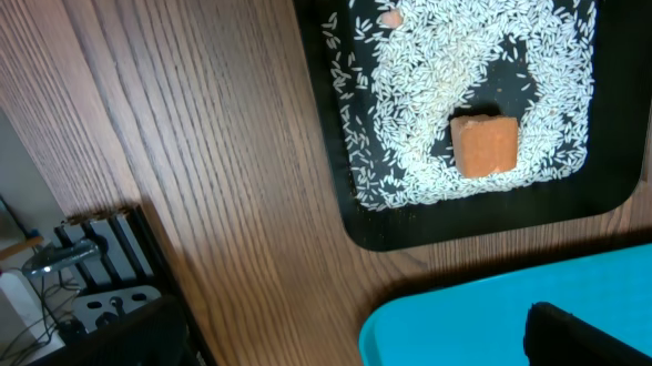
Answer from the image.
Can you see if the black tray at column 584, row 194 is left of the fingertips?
no
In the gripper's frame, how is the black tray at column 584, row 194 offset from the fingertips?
right by 168 millimetres, down by 47 millimetres and forward by 163 millimetres
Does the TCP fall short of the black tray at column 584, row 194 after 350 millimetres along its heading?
no
